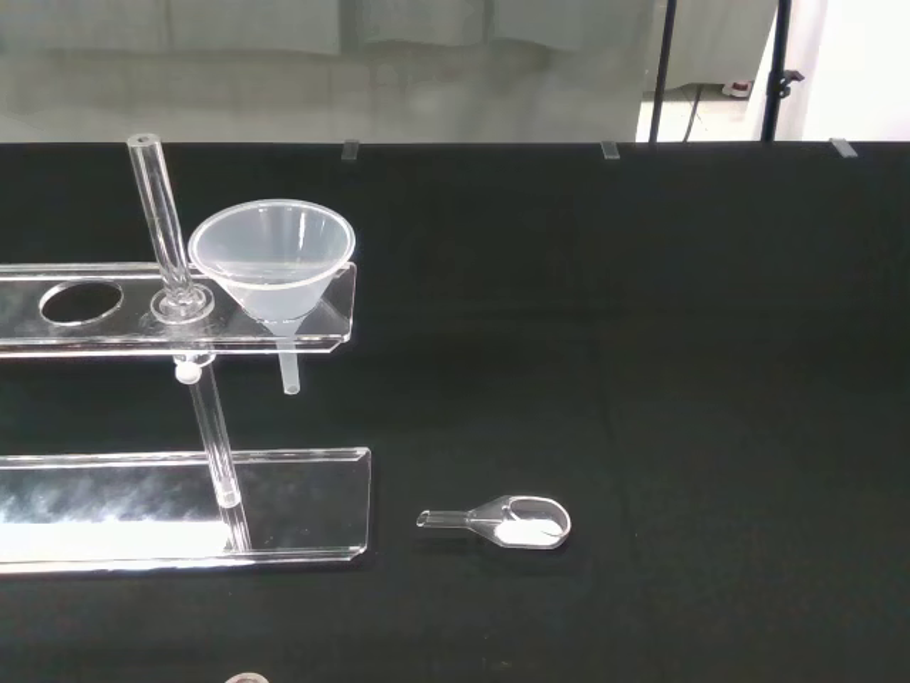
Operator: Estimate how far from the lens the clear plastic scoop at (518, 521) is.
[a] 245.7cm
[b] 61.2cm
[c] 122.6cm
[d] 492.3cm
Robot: b
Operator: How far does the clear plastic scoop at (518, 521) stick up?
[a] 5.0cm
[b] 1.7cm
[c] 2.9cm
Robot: b
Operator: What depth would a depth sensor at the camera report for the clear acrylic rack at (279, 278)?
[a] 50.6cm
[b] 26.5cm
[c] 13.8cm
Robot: a
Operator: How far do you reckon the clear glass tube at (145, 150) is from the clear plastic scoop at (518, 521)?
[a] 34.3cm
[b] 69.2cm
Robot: a
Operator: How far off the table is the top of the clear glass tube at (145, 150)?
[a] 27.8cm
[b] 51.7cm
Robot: a
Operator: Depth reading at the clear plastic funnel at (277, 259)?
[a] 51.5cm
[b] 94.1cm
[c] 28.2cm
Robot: a
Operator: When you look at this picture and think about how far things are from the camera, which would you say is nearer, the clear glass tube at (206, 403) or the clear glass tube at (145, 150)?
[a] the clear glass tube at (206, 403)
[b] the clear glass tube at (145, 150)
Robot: b
